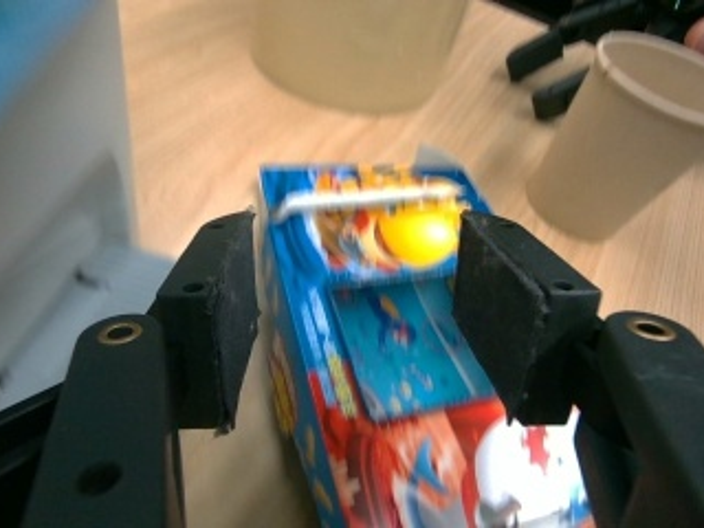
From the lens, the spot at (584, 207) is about 10 in away.
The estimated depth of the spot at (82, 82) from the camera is 4 in.
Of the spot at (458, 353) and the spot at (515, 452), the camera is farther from the spot at (458, 353).
